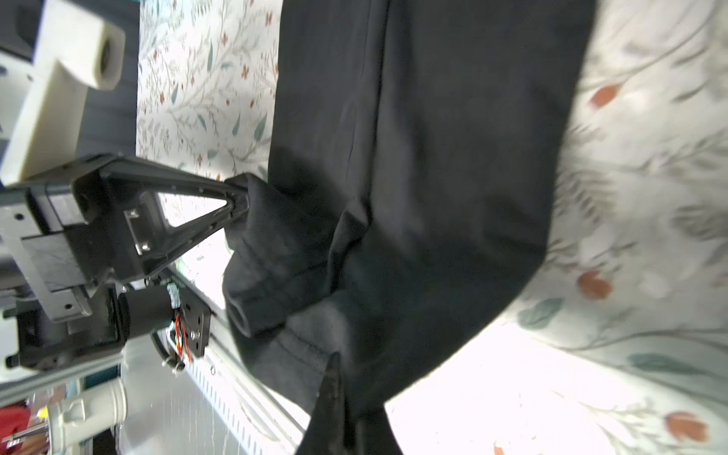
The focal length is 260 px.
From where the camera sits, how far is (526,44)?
4.90 inches

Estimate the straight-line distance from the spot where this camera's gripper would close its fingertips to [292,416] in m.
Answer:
0.204

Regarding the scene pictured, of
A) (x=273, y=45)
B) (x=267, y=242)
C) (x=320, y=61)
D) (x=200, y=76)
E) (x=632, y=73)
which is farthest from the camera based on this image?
(x=200, y=76)

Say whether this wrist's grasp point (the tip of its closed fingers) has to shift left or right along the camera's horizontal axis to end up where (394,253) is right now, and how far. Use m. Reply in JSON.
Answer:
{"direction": "right", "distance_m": 0.028}

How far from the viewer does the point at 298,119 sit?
221 mm

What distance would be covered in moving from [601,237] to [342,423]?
0.133 meters

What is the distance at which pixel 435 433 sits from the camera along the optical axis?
163mm

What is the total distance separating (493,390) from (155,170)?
0.235 meters

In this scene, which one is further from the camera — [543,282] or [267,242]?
[267,242]

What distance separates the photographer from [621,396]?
0.371 feet

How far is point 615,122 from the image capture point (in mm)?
111

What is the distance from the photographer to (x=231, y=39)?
0.947ft

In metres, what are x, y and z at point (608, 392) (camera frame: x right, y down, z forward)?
(0.117, 0.072, 0.116)

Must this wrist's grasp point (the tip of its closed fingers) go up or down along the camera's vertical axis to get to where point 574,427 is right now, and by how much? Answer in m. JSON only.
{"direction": "down", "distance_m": 0.042}

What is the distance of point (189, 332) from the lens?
35.8 cm

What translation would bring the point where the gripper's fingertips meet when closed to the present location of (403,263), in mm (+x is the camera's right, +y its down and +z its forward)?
(33, -27, 63)

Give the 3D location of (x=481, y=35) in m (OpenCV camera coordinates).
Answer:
(0.068, -0.091, 0.133)

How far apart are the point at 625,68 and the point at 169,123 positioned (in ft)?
1.643

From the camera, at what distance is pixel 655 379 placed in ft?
0.352

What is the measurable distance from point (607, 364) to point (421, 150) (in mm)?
129

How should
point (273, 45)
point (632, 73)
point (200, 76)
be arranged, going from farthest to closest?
point (200, 76), point (273, 45), point (632, 73)

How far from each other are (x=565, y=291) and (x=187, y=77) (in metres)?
0.461

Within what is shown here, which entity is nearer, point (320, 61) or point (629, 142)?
point (629, 142)

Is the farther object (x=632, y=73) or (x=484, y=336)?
(x=484, y=336)

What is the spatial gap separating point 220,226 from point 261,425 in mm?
218

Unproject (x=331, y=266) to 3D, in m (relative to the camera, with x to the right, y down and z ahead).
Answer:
(-0.014, 0.028, 0.175)

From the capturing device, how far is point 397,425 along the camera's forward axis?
0.179 m
